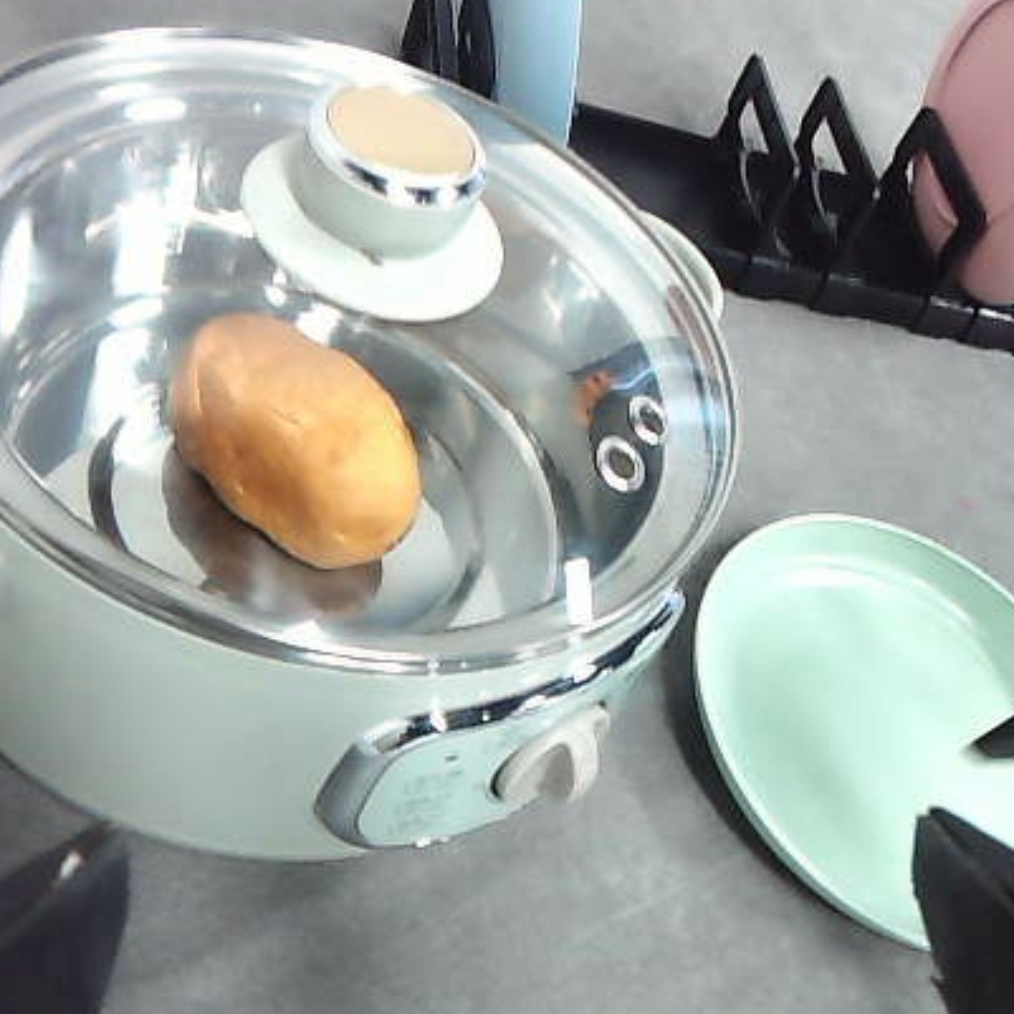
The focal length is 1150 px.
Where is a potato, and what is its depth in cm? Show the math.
Position in the image: (299, 443)
Opposite edges: (185, 356), (411, 522)
Apparent size = sqrt((411 - 185)**2 + (522 - 356)**2) = 280 px
Real size ~ 8.8 cm
Depth = focal length * real size / apparent size = 1150 * 8.8 / 280 = 36.1 cm
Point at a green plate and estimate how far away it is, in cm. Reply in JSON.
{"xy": [863, 653], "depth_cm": 52.7}
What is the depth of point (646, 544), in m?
0.32
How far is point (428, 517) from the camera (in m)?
0.45
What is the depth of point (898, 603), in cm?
55.4
